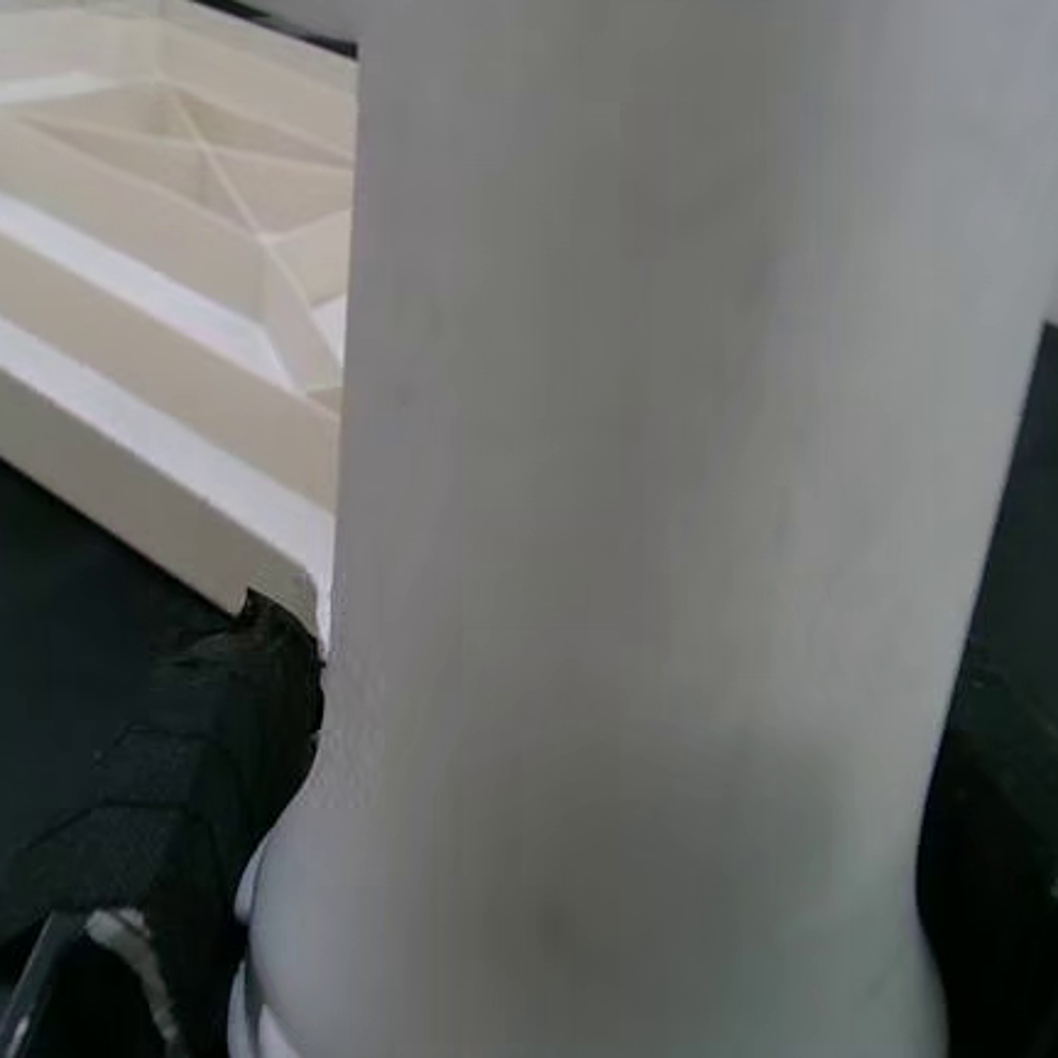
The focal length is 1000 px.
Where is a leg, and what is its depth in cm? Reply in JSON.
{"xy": [660, 562], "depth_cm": 5.5}
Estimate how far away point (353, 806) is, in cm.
6.3
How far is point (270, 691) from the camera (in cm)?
7.9
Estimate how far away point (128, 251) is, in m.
0.373
